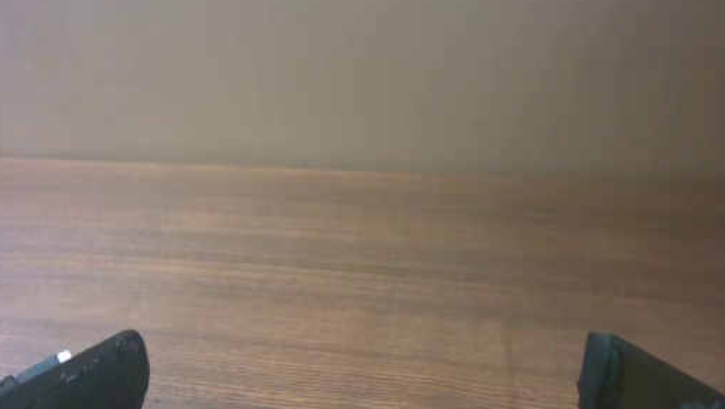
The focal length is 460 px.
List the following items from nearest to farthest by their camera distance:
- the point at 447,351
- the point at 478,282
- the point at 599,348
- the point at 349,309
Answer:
the point at 599,348, the point at 447,351, the point at 349,309, the point at 478,282

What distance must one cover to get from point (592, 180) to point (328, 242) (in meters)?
0.367

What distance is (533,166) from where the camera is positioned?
618 mm

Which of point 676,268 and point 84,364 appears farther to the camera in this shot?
point 676,268

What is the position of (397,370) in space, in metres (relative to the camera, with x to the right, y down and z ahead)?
(0.025, 0.117, 0.328)

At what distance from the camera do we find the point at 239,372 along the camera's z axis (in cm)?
32.8

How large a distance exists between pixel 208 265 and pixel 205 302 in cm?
5.6

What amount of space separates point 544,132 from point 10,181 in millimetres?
718

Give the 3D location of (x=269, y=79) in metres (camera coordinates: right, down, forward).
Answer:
(-0.124, -0.165, 0.604)

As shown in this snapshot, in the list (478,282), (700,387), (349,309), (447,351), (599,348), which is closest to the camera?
(700,387)

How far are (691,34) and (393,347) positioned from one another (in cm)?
50.3

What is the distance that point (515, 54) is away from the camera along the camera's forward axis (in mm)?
553

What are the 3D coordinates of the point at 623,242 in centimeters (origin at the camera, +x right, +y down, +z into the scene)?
(26.9, 3.9, 46.5)

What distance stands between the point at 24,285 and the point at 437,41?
0.502 m

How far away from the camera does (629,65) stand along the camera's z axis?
0.542 m

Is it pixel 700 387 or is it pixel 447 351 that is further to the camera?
pixel 447 351

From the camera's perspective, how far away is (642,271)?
1.389ft

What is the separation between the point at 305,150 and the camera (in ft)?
2.123

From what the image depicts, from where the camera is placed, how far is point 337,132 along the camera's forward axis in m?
0.628

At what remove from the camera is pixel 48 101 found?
25.89 inches

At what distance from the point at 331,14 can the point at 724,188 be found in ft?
1.788

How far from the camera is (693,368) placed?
32.2 centimetres

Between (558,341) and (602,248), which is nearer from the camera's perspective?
(558,341)
